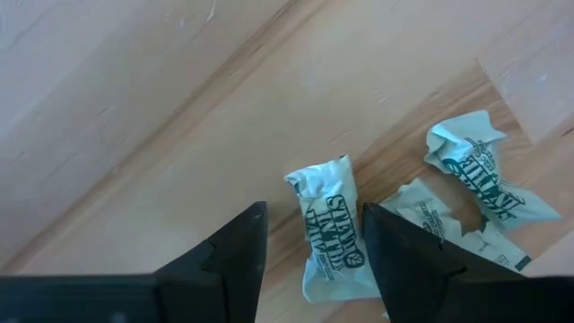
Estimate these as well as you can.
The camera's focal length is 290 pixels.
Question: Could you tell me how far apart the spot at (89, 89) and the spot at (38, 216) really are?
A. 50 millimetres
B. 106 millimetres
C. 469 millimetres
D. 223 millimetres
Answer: A

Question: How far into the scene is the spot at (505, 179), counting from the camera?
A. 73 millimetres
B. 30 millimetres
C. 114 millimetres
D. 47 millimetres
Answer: C

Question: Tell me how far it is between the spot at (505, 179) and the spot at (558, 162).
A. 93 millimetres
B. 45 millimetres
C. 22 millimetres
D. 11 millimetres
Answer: C

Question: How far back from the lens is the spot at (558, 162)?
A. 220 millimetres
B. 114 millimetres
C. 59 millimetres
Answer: B

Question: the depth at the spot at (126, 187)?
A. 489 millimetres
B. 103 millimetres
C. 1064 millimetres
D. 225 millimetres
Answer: B

